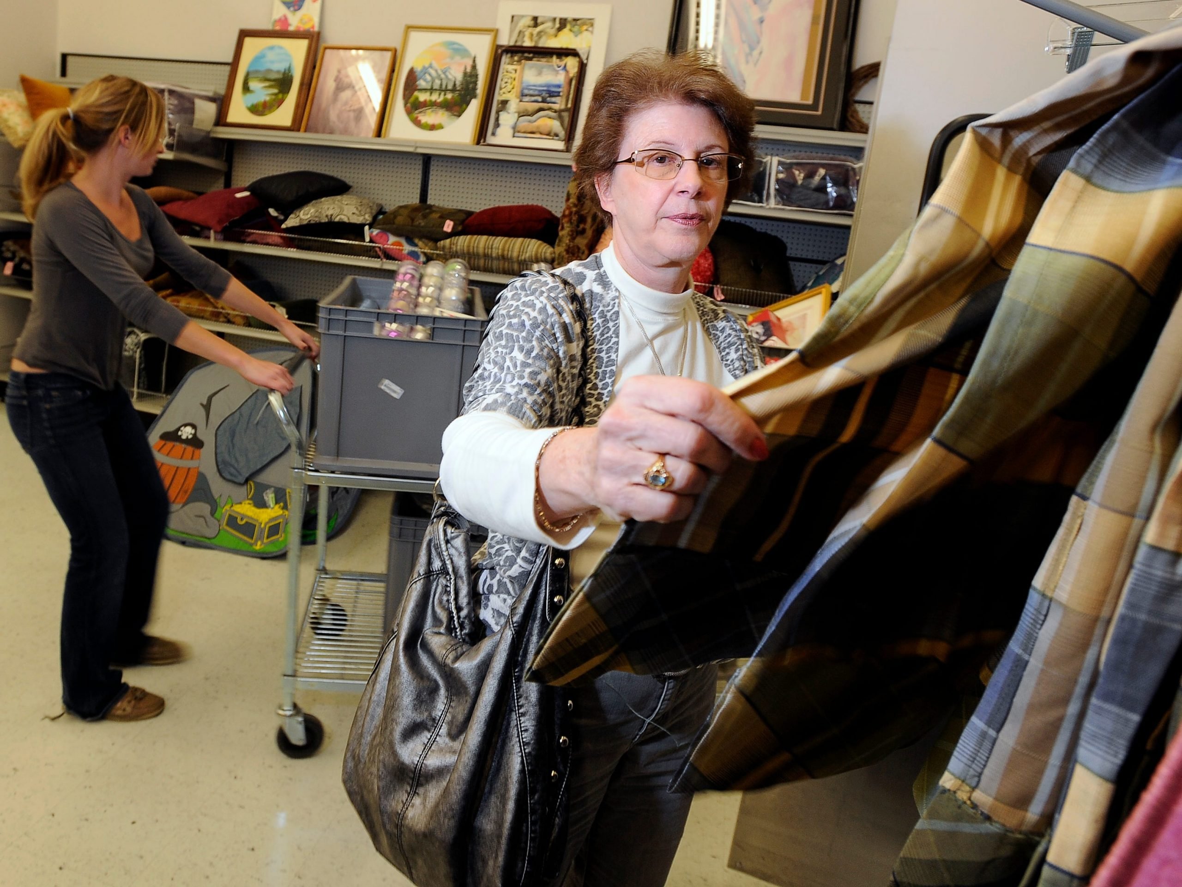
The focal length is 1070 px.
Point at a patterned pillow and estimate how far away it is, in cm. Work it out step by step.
Pixel: (498, 252)
Endpoints: (440, 248), (553, 257)
Size in the image = √((553 - 440)² + (257 - 248)²) = 113 px
Real size ≈ 29.8 cm
Depth = focal length · real size / size in the image = 1070 · 29.8 / 113 = 282.2 cm
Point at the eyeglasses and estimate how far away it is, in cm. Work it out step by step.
Pixel: (674, 162)
Endpoints: (617, 160), (741, 168)
Size in the image = √((741 - 617)² + (168 - 160)²) = 124 px
Real size ≈ 14.4 cm
Depth = focal length · real size / size in the image = 1070 · 14.4 / 124 = 124.3 cm
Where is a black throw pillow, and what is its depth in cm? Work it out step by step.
Pixel: (296, 189)
Endpoints: (246, 189), (351, 186)
Size in the image = √((351 - 246)² + (189 - 186)²) = 105 px
Real size ≈ 30.7 cm
Depth = focal length · real size / size in the image = 1070 · 30.7 / 105 = 312.8 cm
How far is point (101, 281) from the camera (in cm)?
179.6
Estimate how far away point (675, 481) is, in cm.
85.4
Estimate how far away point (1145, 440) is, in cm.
76.7
